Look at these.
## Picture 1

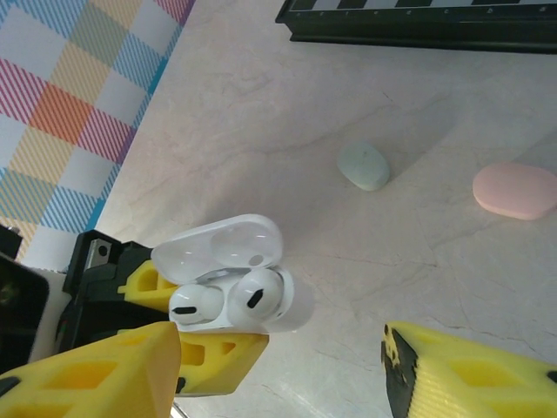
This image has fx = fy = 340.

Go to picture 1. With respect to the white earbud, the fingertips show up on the right side of the frame.
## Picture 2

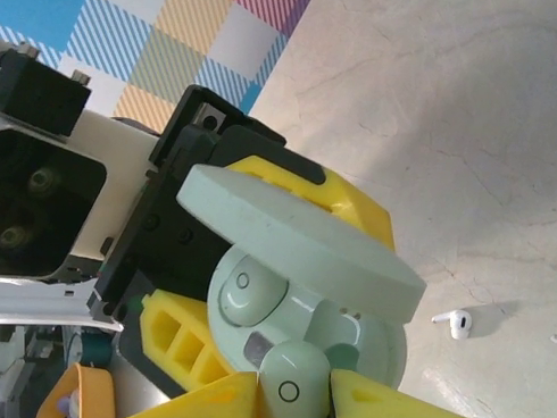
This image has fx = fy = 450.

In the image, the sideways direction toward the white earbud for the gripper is right.
